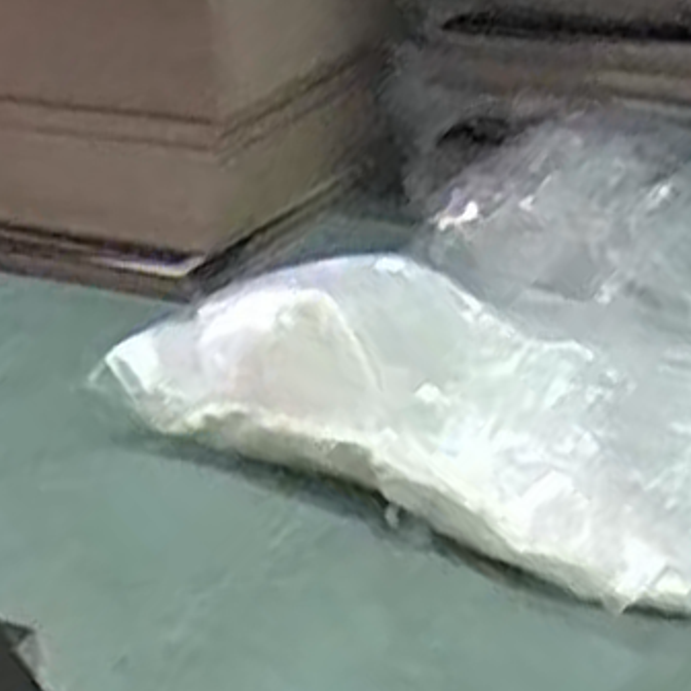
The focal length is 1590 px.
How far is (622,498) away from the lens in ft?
2.51

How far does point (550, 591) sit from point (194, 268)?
48.2 centimetres

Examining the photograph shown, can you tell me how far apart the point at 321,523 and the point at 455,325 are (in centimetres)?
13.3

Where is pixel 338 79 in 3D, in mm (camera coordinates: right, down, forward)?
(-5, -210, 1265)

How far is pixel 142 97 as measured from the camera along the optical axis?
122.5 cm

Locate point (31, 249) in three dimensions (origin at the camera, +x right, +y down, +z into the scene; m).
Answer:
(-0.243, -0.074, 1.248)

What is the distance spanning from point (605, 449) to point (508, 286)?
0.25m

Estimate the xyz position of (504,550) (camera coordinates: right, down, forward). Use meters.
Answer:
(0.082, 0.105, 0.814)

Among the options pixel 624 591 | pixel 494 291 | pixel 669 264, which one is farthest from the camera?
pixel 494 291

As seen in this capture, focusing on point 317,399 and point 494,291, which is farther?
point 494,291

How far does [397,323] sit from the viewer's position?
899 mm

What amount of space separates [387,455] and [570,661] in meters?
0.17

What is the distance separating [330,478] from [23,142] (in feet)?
1.83

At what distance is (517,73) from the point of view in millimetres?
1156

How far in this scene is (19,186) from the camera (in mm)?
1338

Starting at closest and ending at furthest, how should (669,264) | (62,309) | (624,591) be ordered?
(624,591), (669,264), (62,309)

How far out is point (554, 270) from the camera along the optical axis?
961 mm

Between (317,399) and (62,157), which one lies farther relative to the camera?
(62,157)

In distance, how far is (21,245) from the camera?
125.6cm

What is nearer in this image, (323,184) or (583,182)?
(583,182)

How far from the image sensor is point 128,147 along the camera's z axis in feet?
4.12

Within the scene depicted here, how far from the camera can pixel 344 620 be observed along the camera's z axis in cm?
80.3

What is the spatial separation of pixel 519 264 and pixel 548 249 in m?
0.04
